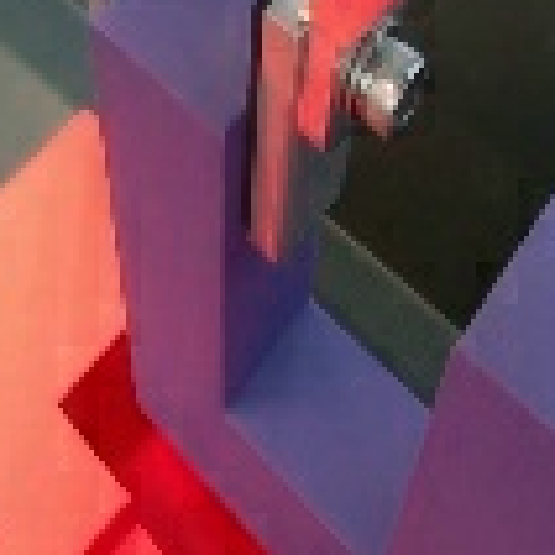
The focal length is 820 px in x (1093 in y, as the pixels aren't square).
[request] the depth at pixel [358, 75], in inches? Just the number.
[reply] 4.5
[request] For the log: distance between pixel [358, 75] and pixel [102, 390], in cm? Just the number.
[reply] 14.5
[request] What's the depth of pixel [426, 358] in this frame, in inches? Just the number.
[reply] 11.4
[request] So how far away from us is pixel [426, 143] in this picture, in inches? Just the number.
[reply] 11.1
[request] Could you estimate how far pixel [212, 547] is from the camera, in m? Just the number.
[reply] 0.248
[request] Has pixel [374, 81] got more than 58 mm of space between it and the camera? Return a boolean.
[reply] true
